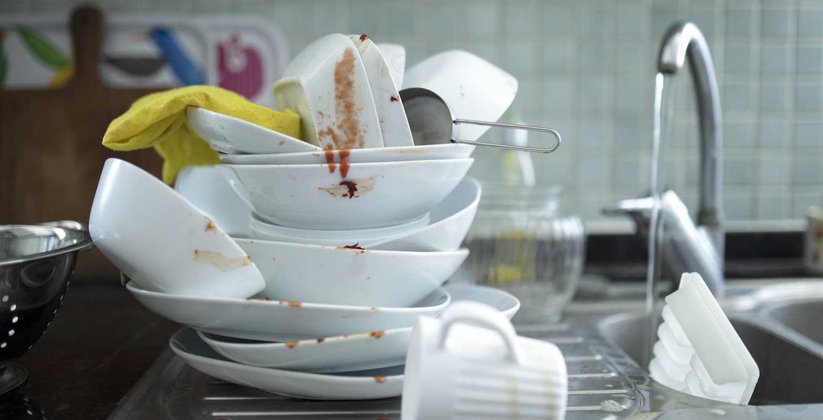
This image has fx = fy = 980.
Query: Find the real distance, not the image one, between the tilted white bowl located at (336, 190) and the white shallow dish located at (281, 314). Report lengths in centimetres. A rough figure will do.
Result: 9
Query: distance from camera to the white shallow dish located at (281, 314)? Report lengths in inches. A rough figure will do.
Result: 26
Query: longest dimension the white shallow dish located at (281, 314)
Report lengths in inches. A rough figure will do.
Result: 9
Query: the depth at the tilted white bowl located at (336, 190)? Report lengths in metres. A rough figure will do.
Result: 0.69
